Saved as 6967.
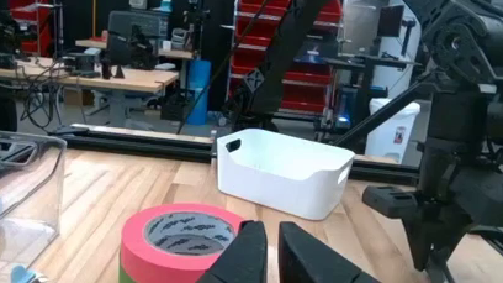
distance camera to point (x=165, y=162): 74.5 cm
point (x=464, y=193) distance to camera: 40.6 cm
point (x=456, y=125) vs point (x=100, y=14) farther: point (x=100, y=14)
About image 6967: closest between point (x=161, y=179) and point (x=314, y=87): point (x=161, y=179)
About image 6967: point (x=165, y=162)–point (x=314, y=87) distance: 434.0 cm
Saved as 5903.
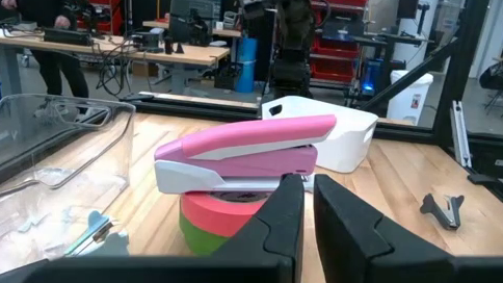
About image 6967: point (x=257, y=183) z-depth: 60.0 cm
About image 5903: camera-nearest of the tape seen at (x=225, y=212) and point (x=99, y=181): the tape seen at (x=225, y=212)
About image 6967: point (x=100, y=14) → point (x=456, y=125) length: 563.1 cm
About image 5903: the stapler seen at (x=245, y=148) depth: 30.6 cm
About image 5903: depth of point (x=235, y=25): 480.1 cm
